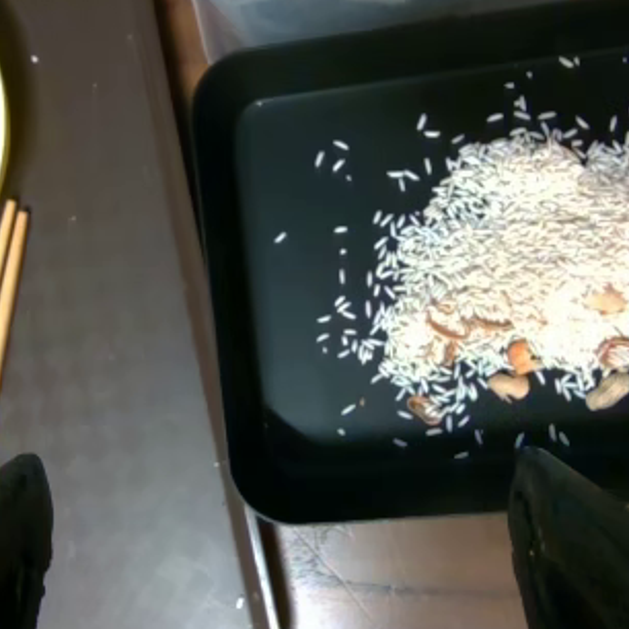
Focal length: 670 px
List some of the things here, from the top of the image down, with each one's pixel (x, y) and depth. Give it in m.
brown bean: [609, 301], 0.275 m
brown bean: [521, 358], 0.280 m
brown bean: [508, 387], 0.281 m

